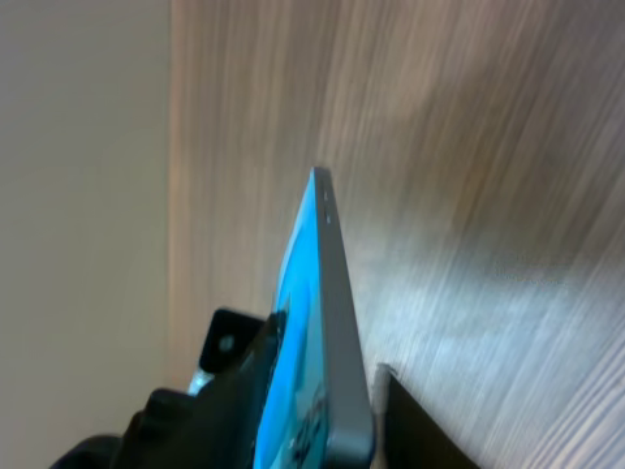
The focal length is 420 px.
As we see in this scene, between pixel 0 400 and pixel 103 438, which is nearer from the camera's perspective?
pixel 103 438

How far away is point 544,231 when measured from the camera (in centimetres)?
29.8

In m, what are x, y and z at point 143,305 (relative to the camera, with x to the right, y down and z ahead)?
(-0.254, 0.107, 0.635)

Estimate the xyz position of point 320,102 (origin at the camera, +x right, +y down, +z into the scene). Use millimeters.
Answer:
(8, -122, 389)

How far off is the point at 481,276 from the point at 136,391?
23.75 inches

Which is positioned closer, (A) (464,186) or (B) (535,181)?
(B) (535,181)

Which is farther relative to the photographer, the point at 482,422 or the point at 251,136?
the point at 251,136

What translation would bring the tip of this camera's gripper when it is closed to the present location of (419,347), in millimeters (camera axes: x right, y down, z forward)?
(100, 70, 298)

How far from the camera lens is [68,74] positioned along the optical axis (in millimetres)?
428

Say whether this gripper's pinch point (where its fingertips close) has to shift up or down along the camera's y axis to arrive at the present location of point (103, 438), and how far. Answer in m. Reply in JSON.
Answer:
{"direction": "down", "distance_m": 0.089}

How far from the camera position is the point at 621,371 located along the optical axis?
0.29 metres

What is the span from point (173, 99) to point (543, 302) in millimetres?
460

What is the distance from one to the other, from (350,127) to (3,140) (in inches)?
13.20

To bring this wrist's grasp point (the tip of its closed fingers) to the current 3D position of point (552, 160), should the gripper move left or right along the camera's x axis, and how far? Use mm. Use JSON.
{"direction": "right", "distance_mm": 162}

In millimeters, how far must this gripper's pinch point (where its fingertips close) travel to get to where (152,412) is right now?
124

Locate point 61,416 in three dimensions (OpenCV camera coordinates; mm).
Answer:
(-357, 259, 597)

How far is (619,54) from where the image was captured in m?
0.25

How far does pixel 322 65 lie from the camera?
37.7 cm

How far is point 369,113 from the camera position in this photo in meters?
0.36

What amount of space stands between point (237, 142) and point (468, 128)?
0.844 feet

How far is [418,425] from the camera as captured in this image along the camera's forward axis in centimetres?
6.7

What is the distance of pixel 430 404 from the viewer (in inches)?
15.87

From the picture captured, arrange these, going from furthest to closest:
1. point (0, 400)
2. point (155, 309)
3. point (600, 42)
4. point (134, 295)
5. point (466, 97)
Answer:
1. point (155, 309)
2. point (134, 295)
3. point (0, 400)
4. point (466, 97)
5. point (600, 42)

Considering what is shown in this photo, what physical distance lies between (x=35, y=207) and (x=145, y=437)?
379 mm

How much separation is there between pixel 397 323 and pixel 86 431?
1.776 ft

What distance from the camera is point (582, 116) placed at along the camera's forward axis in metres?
0.27

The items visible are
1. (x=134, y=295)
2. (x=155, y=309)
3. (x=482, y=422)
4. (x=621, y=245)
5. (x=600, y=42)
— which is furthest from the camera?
(x=155, y=309)
